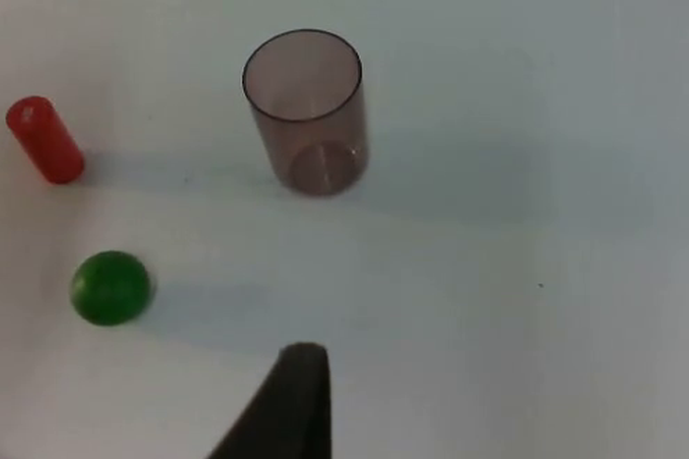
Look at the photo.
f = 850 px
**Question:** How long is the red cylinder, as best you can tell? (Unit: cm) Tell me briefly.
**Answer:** Maybe 6.6 cm.

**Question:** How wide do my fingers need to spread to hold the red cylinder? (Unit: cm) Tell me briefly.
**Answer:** 2.8 cm wide.

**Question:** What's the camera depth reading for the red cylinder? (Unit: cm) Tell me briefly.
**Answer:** It's 53.3 cm away.

